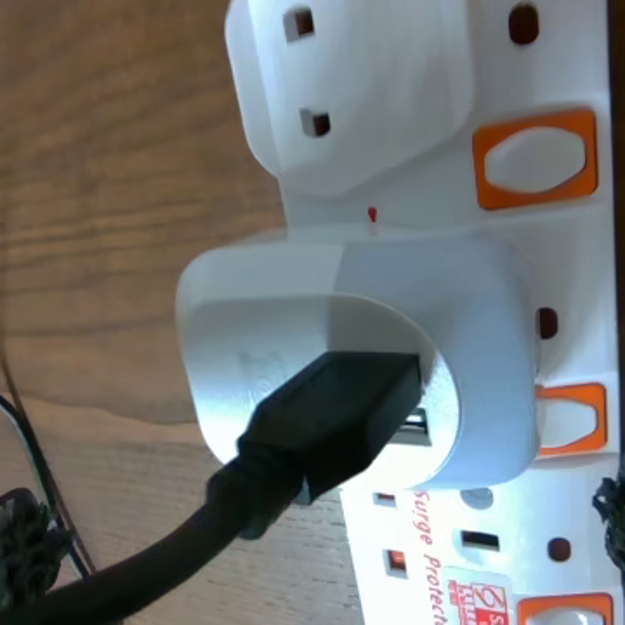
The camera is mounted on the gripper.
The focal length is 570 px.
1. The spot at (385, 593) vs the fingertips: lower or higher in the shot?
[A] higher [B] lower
B
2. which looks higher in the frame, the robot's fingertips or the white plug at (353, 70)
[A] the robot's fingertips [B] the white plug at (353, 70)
B
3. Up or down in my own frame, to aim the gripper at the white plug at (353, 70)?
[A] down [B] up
B
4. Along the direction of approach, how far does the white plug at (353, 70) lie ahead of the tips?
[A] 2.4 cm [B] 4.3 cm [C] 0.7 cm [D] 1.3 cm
B
